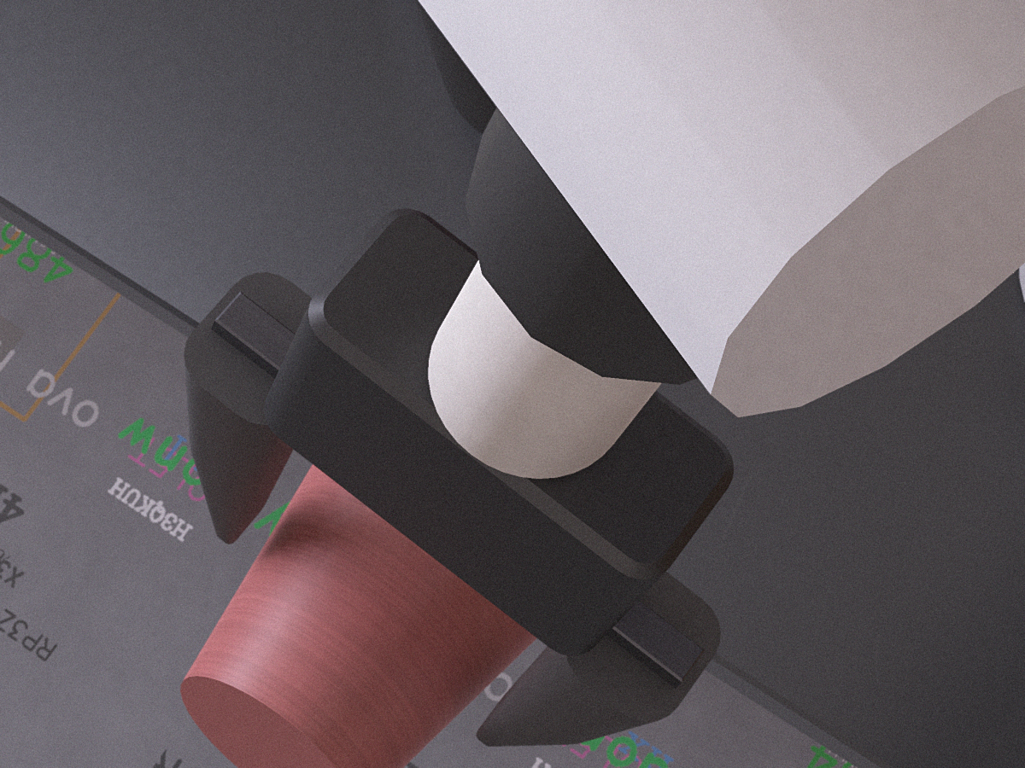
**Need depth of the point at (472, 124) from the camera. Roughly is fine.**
945mm

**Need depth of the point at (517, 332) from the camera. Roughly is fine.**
509mm

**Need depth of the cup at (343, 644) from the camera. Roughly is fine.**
682mm

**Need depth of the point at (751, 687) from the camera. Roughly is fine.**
880mm

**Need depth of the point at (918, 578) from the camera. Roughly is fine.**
877mm

